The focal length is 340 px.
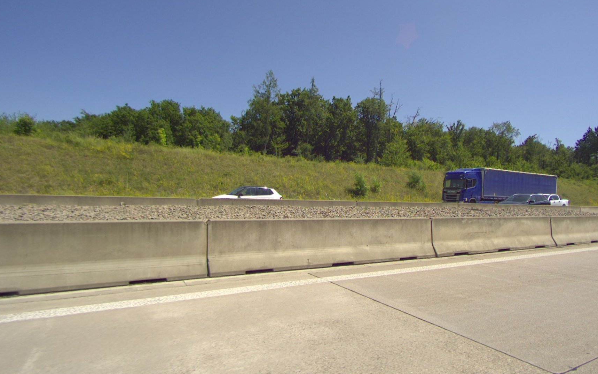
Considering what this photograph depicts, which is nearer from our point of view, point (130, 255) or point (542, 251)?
point (130, 255)

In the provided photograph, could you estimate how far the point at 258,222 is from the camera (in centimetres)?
699

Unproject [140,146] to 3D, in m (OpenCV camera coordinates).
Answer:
(-15.16, -3.74, 33.45)

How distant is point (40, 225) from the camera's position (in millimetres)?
5323

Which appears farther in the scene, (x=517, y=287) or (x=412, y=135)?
(x=412, y=135)

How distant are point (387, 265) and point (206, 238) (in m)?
3.75

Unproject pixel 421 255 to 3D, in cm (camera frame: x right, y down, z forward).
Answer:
(315, 169, 867)

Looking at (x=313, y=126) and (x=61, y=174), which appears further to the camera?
(x=313, y=126)

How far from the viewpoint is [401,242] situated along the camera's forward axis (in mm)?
8732

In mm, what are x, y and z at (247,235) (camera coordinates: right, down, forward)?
(-1027, 934, 6859)

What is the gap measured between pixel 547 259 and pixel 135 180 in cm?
2853

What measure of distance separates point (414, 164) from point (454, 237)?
44.9 m

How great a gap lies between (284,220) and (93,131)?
3203 cm

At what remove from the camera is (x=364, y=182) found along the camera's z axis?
1527 inches

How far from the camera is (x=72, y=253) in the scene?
5.50 metres

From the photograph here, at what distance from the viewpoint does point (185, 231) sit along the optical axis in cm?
631

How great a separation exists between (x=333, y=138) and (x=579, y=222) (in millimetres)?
58177

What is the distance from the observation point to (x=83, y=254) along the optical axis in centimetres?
558

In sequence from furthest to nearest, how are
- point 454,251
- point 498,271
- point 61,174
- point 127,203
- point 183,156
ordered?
point 183,156
point 61,174
point 454,251
point 127,203
point 498,271

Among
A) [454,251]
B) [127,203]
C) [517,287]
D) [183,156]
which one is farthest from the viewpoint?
[183,156]

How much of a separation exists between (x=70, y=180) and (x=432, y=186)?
41.6 m

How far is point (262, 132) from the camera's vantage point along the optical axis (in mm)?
66166

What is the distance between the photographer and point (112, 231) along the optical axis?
577cm
